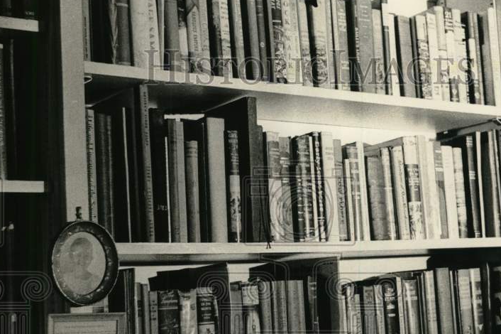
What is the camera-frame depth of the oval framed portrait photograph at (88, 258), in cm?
135.6
